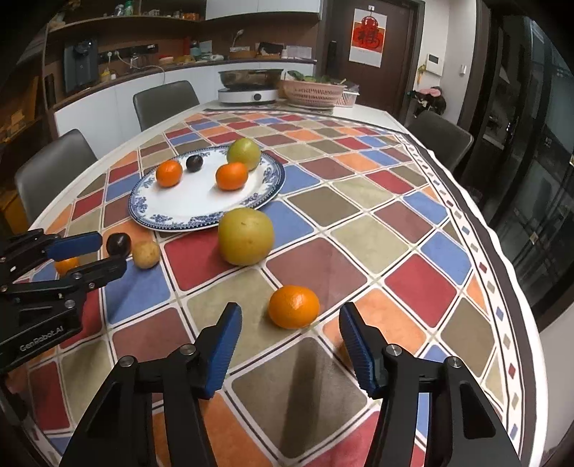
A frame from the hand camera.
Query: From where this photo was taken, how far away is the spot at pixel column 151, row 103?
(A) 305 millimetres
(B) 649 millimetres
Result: (B) 649 millimetres
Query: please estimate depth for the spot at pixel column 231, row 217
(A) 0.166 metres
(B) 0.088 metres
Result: (A) 0.166 metres
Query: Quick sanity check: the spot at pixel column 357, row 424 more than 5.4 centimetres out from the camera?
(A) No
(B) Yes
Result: (B) Yes
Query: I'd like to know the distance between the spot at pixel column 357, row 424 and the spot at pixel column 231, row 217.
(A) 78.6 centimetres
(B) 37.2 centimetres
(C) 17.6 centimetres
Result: (C) 17.6 centimetres
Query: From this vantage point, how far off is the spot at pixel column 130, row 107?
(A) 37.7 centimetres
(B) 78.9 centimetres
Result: (B) 78.9 centimetres
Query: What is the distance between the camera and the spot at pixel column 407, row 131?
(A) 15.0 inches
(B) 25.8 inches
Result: (B) 25.8 inches
